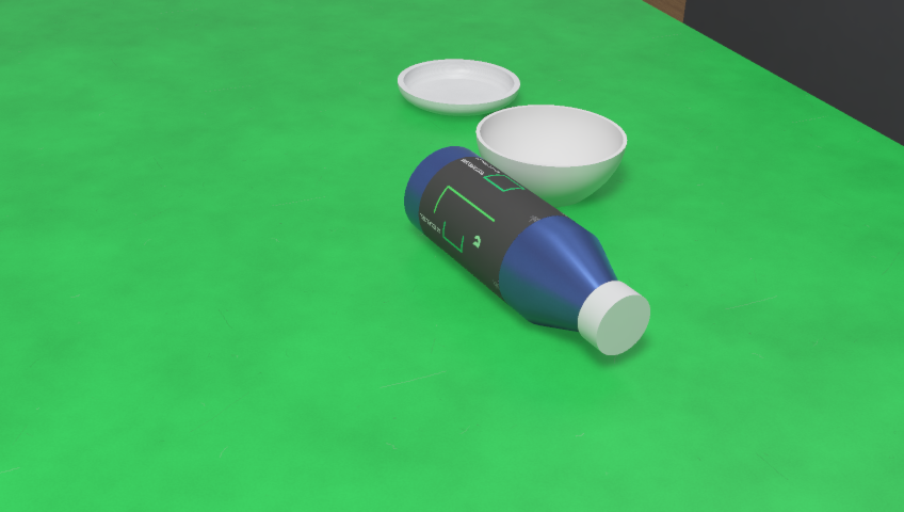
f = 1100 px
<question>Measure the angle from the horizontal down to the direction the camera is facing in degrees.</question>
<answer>~30 deg.</answer>
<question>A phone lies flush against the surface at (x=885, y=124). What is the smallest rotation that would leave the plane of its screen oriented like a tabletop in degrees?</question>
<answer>~90 deg.</answer>
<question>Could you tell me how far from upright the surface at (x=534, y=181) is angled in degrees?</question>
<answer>~21 deg.</answer>
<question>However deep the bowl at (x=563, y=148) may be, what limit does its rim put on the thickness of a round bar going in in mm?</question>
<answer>~82 mm.</answer>
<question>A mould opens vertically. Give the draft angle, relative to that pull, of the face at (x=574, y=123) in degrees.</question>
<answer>~15 deg.</answer>
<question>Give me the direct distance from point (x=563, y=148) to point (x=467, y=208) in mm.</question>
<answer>~154 mm.</answer>
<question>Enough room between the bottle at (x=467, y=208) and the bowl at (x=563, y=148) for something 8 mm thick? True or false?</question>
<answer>True.</answer>
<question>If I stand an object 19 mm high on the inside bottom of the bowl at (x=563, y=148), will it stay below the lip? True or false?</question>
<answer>True.</answer>
